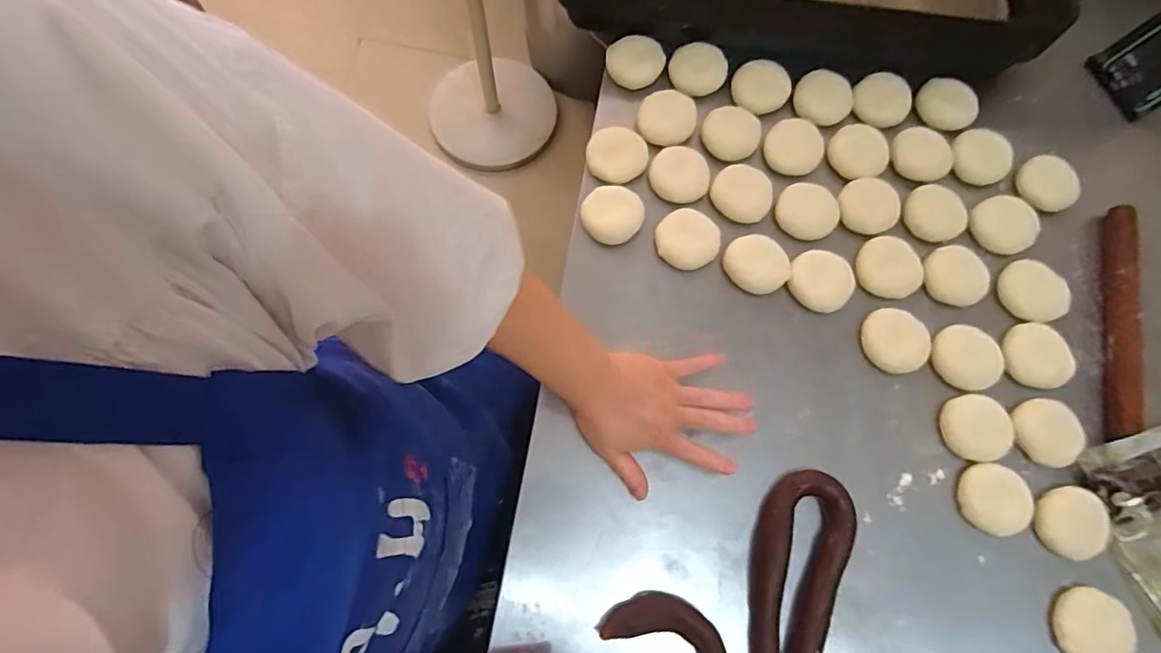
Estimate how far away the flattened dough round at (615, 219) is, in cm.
60.3
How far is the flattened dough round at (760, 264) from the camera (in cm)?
59.2
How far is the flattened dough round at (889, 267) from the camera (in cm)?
59.6
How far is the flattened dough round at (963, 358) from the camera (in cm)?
57.6
